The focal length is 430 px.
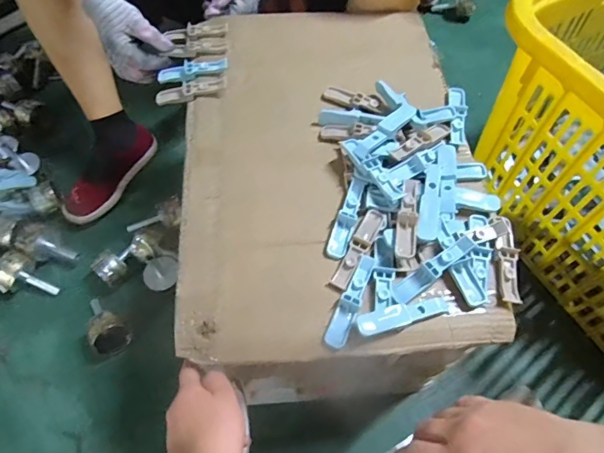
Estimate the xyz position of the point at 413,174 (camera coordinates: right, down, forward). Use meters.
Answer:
(0.129, -0.060, 0.501)

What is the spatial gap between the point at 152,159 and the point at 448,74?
871 mm

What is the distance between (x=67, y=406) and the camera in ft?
2.233

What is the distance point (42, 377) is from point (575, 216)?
86.2cm

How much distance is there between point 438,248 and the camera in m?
0.466

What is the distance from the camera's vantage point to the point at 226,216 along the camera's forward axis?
49.9 centimetres

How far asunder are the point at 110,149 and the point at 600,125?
0.819 metres

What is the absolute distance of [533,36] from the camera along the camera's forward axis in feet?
1.730

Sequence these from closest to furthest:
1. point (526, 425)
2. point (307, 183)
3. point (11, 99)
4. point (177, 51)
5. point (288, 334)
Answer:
1. point (526, 425)
2. point (288, 334)
3. point (307, 183)
4. point (177, 51)
5. point (11, 99)

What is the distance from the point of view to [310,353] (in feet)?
1.390

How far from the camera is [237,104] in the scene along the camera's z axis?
593 millimetres

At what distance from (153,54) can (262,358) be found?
1.489ft

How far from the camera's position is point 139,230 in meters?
0.774

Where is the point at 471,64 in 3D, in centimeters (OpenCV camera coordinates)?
(48.7, -46.4, 123.9)

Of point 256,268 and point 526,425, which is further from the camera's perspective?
point 256,268

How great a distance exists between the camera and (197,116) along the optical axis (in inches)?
22.56

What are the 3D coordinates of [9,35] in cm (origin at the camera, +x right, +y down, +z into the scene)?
(-70.8, -46.2, 104.6)

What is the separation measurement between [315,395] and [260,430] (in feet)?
0.316

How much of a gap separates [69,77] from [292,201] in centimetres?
55.6

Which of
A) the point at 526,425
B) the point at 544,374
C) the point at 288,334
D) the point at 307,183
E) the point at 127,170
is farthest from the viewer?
the point at 127,170

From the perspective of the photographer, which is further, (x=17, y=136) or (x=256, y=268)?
(x=17, y=136)

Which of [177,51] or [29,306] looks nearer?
[177,51]

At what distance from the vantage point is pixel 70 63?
30.78 inches
